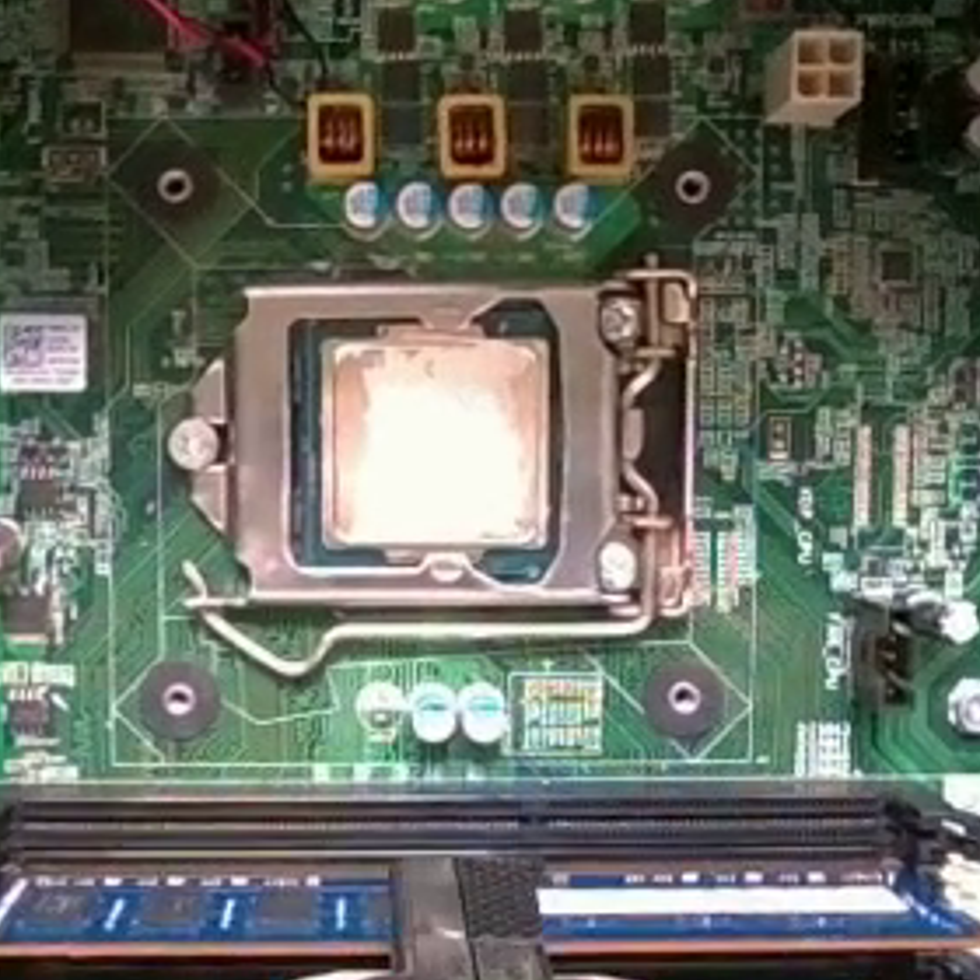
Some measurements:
**Question:** A tool is carried from the CPU socket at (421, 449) straight over to the white connector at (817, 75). Does it head right or left in the picture? Return JSON.
**Answer:** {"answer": "right"}

**Question:** On a slide of this picture viewed from its reverse side, which way from the CPU socket is the white connector, left or right? Return JSON.
**Answer:** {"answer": "left"}

**Question:** Rotating the image by a full turn, which half holds the motherboard at (141, 243), right or left? Return JSON.
**Answer:** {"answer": "left"}

**Question:** Does the white connector need a smaller clear spot on the shelf than the CPU socket before the robot sets it down? Return JSON.
**Answer:** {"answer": "yes"}

**Question:** Which side edge of the image is the motherboard at (141, 243) close to, left or right? Return JSON.
**Answer:** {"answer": "left"}

